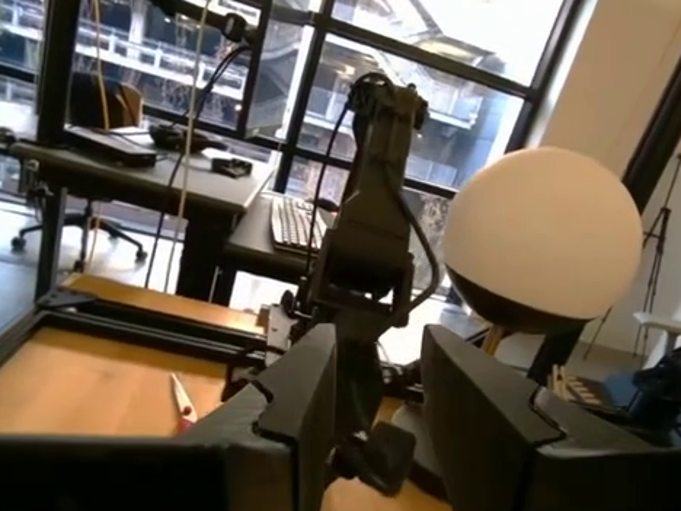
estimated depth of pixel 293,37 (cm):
92.1
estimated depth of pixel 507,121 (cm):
328.3
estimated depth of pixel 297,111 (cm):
318.8
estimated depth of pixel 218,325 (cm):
73.0
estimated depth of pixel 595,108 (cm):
275.9
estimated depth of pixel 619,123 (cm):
276.2
